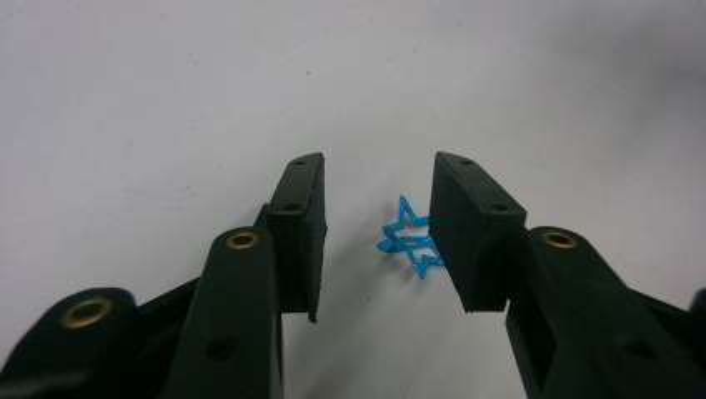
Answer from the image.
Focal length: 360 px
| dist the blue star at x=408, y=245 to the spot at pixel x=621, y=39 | 21 cm |
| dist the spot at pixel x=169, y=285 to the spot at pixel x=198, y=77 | 9 cm |
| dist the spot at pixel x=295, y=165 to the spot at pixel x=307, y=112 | 7 cm |
